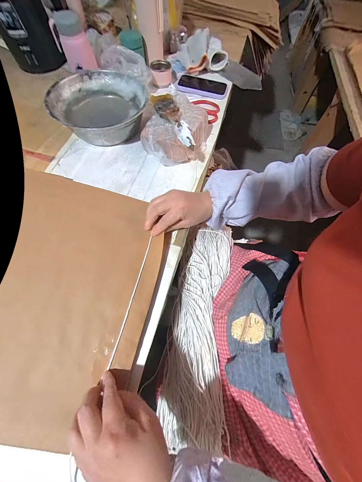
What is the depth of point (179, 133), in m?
0.395
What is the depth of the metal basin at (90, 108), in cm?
46.0
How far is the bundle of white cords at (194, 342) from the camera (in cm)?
37.6
